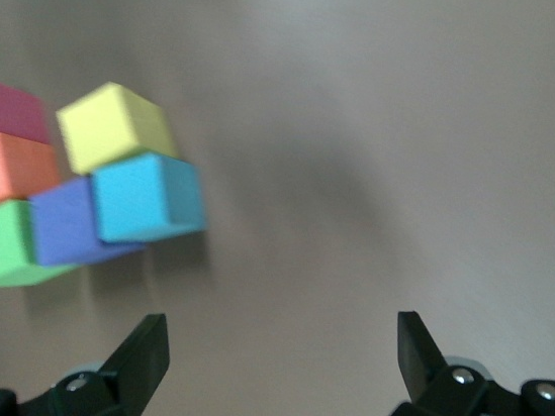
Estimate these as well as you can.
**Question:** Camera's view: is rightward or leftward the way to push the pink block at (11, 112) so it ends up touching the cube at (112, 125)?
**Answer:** Rightward.

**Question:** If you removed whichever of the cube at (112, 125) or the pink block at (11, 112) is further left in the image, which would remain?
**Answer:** The cube.

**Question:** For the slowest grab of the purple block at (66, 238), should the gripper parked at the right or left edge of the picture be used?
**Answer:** Right.

